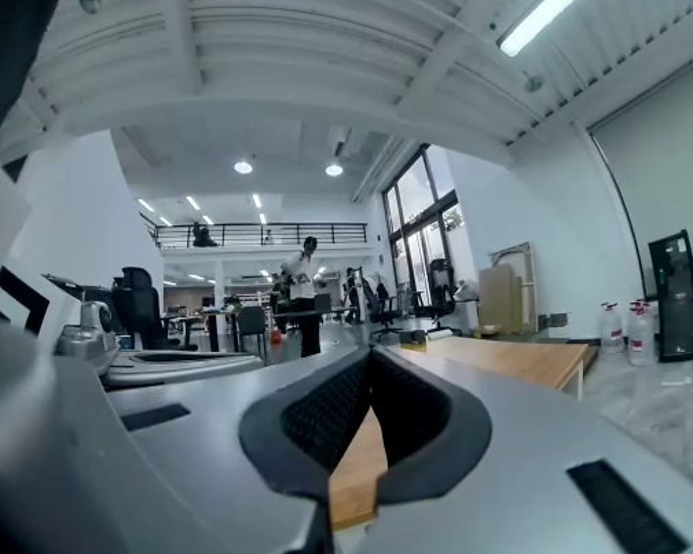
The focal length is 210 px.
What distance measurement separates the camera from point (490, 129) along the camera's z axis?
1854 mm

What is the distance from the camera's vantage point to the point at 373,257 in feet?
21.805

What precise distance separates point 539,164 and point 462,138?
1.243 m

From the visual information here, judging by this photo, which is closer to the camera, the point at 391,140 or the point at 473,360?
the point at 473,360

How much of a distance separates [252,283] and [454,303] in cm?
609.6

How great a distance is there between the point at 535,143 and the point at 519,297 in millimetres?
2162

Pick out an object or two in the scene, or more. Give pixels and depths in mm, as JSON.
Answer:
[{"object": "tabletop", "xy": [513, 362], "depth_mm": 634}]

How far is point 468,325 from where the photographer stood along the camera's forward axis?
2.748 m

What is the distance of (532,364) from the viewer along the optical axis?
55.1 cm

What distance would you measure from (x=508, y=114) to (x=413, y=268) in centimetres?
430.0

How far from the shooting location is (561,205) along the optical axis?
5.446 feet

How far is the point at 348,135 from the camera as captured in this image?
4779mm

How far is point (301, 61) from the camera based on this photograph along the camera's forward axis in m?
1.106

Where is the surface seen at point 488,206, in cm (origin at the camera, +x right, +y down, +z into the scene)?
(227.7, -108.7, 274.1)

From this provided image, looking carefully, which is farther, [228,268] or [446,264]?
[228,268]

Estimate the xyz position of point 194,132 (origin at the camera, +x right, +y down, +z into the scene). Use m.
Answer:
(-4.040, -3.491, 4.015)

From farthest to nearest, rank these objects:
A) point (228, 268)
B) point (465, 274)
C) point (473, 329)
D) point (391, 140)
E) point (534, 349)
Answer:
point (228, 268), point (391, 140), point (465, 274), point (473, 329), point (534, 349)

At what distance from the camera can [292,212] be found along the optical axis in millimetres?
6658
